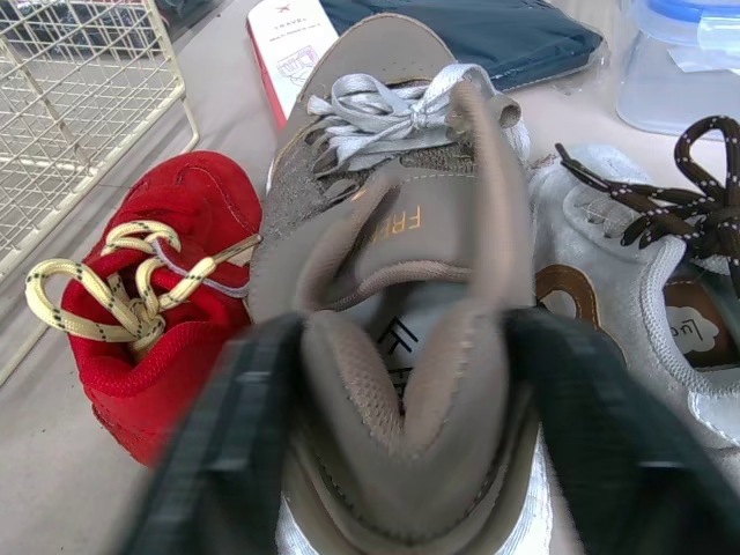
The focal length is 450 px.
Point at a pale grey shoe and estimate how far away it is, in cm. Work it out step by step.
Location: (397, 228)
Opposite edges: (249, 299), (532, 280)
Apparent span = √((532 - 249)² + (299 - 280)²) = 284 px
True span ≈ 7.8 cm
Distance = focal length · true span / apparent span = 450 · 7.8 / 284 = 12.4 cm
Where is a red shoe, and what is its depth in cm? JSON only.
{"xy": [153, 303], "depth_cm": 14.1}
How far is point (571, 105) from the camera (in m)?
0.283
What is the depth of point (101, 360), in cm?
12.7
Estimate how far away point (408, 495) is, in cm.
7.4
